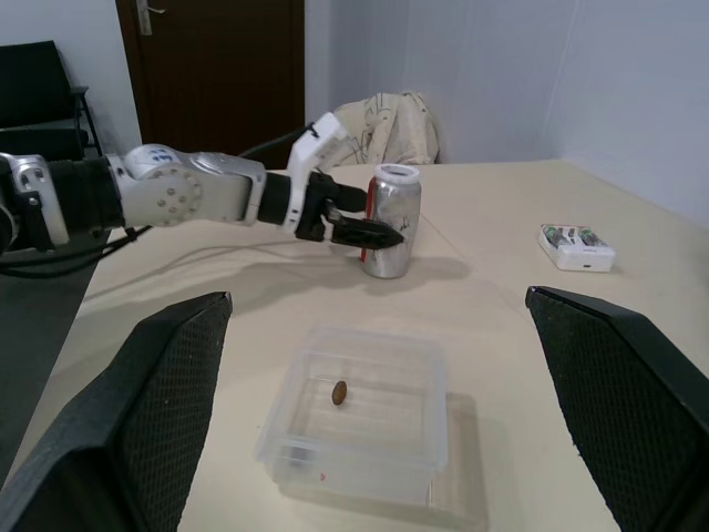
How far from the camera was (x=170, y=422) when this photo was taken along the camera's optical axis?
0.225 feet

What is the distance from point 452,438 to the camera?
0.296 m

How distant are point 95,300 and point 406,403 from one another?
29.4 centimetres

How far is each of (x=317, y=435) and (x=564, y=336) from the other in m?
0.233

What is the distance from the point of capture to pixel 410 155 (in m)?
1.278

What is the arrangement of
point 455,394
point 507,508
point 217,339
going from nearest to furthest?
point 217,339, point 507,508, point 455,394

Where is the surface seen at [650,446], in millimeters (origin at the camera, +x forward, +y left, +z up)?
(64, -45, -27)

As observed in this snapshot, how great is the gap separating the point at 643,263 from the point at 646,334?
1.798 ft

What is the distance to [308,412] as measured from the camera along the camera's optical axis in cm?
30.5

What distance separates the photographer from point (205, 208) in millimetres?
373

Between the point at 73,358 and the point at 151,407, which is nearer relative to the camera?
the point at 151,407

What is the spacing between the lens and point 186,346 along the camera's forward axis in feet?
0.247

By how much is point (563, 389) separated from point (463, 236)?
1.594ft

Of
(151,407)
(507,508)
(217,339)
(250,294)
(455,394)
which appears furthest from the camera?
(250,294)

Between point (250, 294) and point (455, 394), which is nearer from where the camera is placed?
point (455, 394)

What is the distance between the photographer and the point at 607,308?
0.080 metres

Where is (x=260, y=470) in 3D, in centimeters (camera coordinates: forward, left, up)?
(26.7, 5.3, -12.7)

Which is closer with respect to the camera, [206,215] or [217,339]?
[217,339]

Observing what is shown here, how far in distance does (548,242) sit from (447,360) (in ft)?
0.817

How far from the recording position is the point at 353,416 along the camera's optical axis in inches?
12.03

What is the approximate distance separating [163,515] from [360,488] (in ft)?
0.718

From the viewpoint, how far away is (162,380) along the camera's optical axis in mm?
66

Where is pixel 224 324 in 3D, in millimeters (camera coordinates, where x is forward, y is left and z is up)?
(93, 26, -13)
